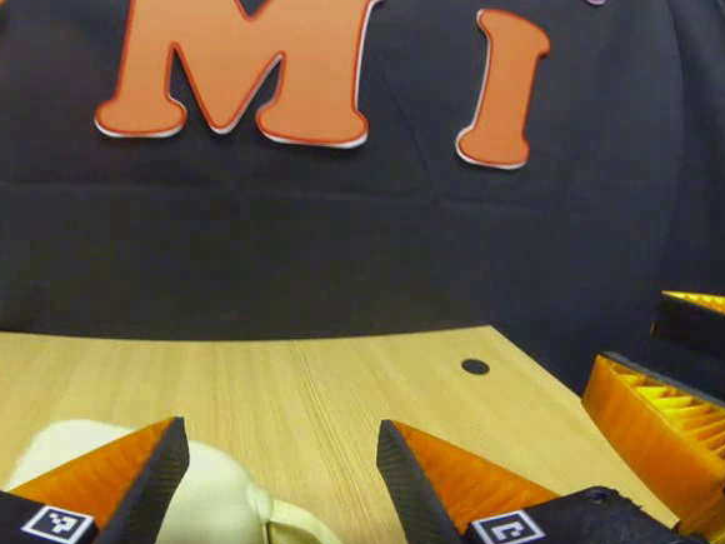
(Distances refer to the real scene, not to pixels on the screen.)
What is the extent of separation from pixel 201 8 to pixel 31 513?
574 millimetres

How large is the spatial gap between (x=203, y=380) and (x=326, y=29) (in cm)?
63.8

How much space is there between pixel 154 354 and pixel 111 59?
56.4cm

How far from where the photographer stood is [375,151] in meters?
0.585

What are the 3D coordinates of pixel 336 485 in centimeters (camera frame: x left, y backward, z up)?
(1.9, -43.3, -30.2)

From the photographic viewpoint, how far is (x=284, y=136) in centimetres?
52.0

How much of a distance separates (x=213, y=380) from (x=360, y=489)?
0.317 metres

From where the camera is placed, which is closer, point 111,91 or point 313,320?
point 111,91

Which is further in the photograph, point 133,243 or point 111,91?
point 133,243

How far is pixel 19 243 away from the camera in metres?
0.470

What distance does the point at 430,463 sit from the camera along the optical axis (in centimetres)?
12.6

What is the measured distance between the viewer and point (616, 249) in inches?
33.35

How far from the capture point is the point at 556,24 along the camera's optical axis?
21.44 inches

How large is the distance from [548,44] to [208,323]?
85.0 centimetres

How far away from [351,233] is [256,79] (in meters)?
0.310

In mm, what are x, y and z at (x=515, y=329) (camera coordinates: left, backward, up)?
(-369, -899, -155)

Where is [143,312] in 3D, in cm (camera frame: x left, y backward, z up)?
(37.3, -61.0, -8.2)

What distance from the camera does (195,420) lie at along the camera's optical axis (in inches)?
19.94

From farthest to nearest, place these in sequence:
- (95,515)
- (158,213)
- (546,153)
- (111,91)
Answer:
(546,153) > (158,213) > (111,91) > (95,515)

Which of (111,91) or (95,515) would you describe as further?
(111,91)

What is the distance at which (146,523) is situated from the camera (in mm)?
86

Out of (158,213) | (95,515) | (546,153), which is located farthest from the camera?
(546,153)

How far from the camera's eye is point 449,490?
0.107 m
